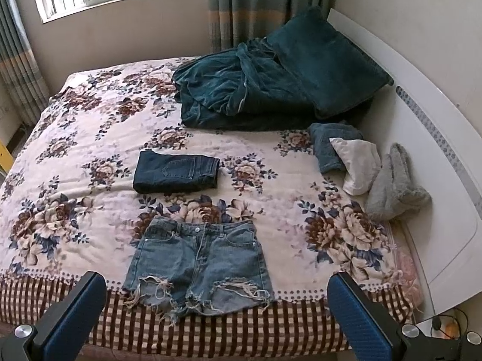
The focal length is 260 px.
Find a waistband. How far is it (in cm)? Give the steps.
Position in the image: (169, 224)
Endpoints: (150, 223), (255, 229)
Span in pixels = √((255 − 150)² + (229 − 223)²) = 105 px
Real span ≈ 34.8 cm
Distance from the camera = focal length × real span / span in pixels = 260 × 34.8 / 105 = 86.2 cm
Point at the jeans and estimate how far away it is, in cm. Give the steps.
Position in the image: (205, 269)
Endpoints: (126, 277), (261, 250)
Span in pixels = √((261 − 126)² + (277 − 250)²) = 138 px
Real span ≈ 42.8 cm
Distance from the camera = focal length × real span / span in pixels = 260 × 42.8 / 138 = 80.6 cm
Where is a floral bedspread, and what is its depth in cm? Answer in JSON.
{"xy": [67, 214], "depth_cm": 89.8}
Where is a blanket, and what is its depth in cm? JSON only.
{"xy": [294, 77], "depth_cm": 115.7}
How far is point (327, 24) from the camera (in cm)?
108.8
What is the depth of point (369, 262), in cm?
77.4
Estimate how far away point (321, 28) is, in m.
1.088
